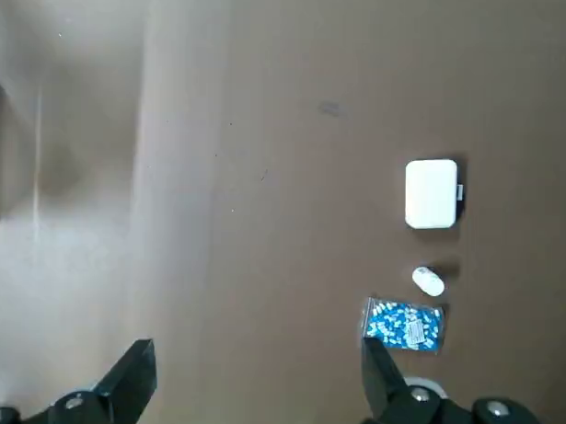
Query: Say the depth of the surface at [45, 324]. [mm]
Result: About 628 mm.
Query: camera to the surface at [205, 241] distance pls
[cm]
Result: About 60.5 cm.
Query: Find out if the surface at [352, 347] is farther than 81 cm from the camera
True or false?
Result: False.
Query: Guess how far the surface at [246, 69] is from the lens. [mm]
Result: About 565 mm.
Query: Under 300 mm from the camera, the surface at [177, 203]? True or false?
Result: False.
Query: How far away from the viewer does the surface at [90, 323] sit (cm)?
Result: About 62.7 cm.
